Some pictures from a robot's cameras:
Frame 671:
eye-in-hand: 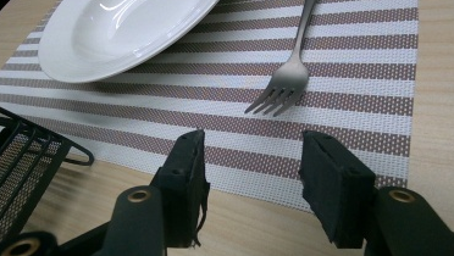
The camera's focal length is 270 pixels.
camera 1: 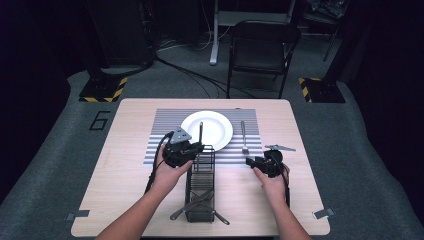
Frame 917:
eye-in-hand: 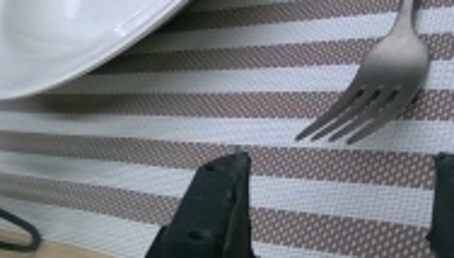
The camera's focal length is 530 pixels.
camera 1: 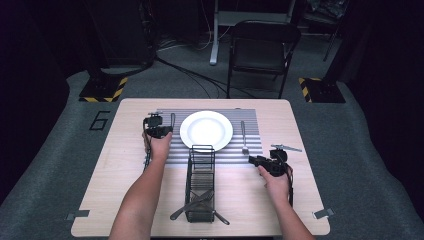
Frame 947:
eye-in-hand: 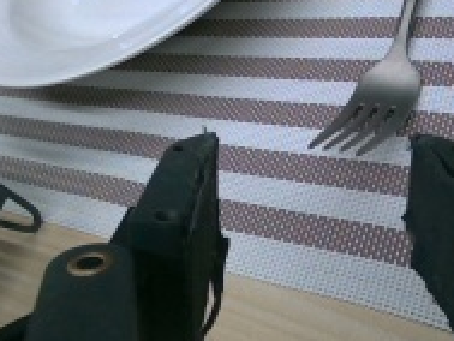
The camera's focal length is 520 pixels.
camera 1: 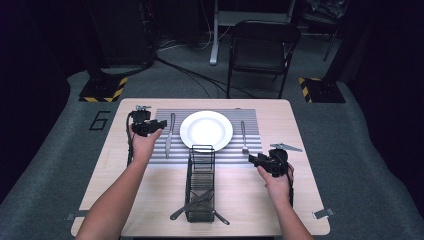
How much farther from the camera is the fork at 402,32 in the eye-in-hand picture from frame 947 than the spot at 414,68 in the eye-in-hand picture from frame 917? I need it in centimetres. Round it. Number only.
3
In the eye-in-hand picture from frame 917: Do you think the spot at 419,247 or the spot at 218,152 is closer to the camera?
spot at 419,247
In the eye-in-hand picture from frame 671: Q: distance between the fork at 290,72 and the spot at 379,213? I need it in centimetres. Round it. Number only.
12
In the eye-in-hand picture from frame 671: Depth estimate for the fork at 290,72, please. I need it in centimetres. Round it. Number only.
17
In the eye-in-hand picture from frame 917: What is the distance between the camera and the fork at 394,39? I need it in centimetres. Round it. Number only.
17
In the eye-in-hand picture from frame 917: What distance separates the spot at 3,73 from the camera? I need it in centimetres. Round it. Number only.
25
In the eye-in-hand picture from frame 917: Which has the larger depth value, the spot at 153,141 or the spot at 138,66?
spot at 138,66
